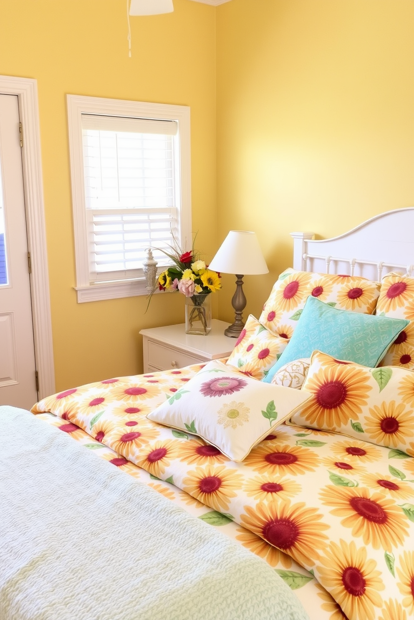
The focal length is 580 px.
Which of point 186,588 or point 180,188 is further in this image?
point 180,188

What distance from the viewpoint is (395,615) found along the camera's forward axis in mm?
1201

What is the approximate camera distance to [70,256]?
3.34 meters

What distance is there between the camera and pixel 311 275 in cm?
267

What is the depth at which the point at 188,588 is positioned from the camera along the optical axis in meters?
1.13

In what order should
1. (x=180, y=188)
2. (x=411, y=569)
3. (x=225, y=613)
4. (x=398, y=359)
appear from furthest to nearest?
(x=180, y=188)
(x=398, y=359)
(x=411, y=569)
(x=225, y=613)

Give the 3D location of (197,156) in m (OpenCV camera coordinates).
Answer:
(-0.06, -0.99, 3.76)

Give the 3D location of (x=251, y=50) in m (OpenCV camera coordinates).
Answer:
(0.26, -1.53, 3.42)

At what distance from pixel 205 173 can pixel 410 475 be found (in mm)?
2635

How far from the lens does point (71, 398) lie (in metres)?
2.23

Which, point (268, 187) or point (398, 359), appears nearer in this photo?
point (398, 359)

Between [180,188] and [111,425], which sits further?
[180,188]

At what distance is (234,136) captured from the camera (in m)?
3.66

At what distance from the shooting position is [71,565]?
1.22 m

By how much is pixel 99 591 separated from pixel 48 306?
2.33 meters

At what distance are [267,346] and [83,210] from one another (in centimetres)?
150

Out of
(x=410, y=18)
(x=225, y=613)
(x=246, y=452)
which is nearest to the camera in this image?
(x=225, y=613)

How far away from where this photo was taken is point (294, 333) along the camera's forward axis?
235 centimetres

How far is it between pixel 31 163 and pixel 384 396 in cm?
222

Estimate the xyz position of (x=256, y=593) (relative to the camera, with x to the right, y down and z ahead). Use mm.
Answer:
(96, 558, 1143)

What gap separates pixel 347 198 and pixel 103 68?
1551 mm

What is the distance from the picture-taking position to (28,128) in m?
3.06

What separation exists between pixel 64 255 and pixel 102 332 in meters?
0.53
